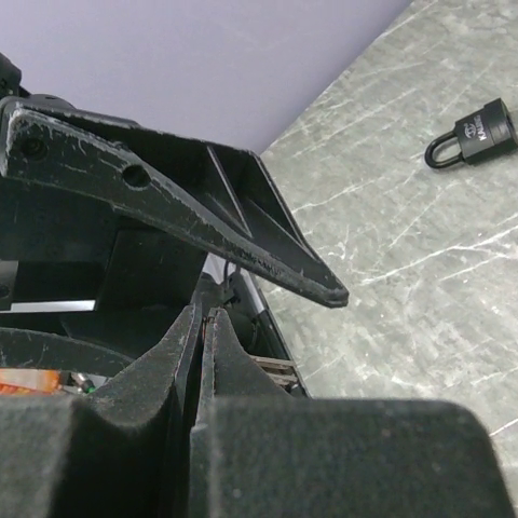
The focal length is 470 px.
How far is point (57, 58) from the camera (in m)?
0.59
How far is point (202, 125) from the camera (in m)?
0.71
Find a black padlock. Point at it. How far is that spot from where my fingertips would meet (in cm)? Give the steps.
Where the fingertips would meet: pixel (206, 315), depth ≈ 14.9 cm
Black padlock: pixel (484, 135), depth ≈ 47.1 cm
Forward = object depth - fingertip depth = 47.1 - 14.9 = 32.2 cm
Right of the fingertips ≈ 26.9 cm
Down from the fingertips ≈ -14.2 cm
Total distance = √(forward² + right² + down²) = √(32.2² + 26.9² + (-14.2)²) = 44.3 cm
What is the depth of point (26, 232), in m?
0.17
